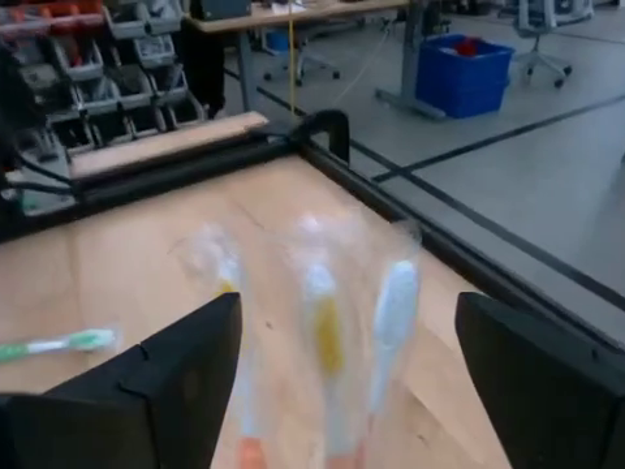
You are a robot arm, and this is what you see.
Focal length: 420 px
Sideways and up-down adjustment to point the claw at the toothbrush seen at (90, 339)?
176 millimeters left, then 128 millimeters down
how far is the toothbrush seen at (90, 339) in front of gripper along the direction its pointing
about 171 millimeters
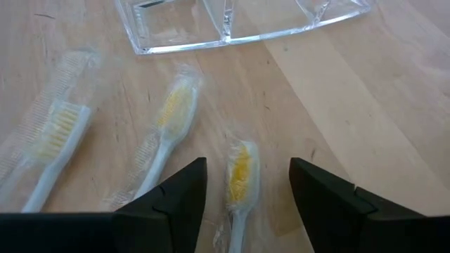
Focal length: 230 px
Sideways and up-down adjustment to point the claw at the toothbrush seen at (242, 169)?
2 millimeters left, then 3 millimeters down
